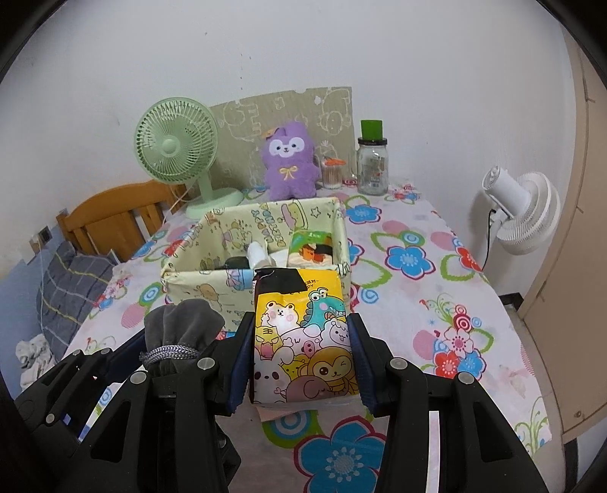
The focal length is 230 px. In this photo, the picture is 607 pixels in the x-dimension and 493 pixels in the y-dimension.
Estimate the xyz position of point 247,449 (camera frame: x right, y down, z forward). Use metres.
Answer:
(-0.048, 0.171, 0.155)

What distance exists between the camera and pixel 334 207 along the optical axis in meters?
0.300

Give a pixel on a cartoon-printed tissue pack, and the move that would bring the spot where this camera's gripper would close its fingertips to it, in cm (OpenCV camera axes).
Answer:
[304,334], offset (0.0, -0.3, -2.7)

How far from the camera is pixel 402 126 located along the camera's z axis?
548 millimetres

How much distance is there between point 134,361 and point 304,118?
0.657m

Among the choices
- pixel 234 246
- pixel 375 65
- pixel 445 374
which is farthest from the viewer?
pixel 375 65

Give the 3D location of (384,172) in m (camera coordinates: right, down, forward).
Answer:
(0.199, -0.210, 0.507)

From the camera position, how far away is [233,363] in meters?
0.078

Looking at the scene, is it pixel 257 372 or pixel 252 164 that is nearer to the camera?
pixel 257 372

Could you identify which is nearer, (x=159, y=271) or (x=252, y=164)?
(x=159, y=271)

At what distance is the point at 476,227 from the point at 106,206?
149.4 cm

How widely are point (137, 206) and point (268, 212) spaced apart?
71.0 centimetres

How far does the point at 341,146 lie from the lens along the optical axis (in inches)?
23.94

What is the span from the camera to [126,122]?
53.8 cm

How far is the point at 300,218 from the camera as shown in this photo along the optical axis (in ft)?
1.060

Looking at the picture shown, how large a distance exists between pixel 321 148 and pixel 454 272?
1.627 ft

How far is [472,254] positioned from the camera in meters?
0.777

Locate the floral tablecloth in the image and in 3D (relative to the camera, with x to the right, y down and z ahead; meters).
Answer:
(417, 284), at (0.160, 0.034, 0.292)

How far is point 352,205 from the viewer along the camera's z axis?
1.666 ft
